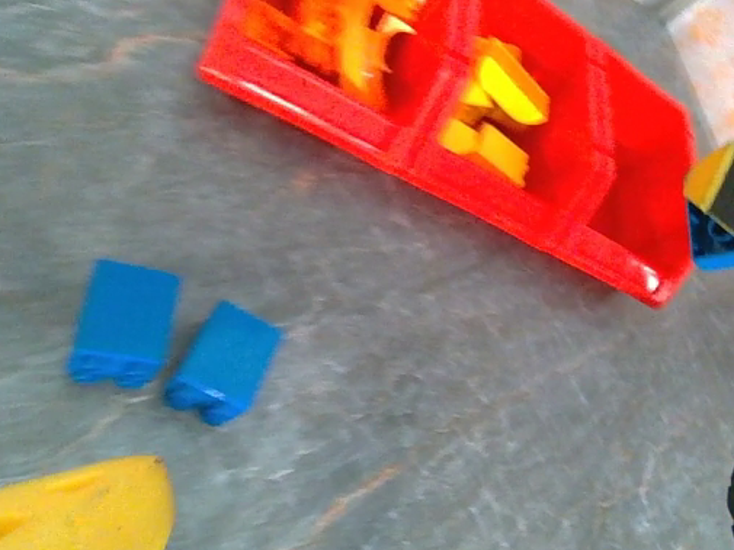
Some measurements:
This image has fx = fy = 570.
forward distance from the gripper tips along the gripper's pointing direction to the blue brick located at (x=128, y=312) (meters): 0.12
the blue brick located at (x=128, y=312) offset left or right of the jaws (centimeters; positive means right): -12
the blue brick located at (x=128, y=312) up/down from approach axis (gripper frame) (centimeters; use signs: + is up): -4
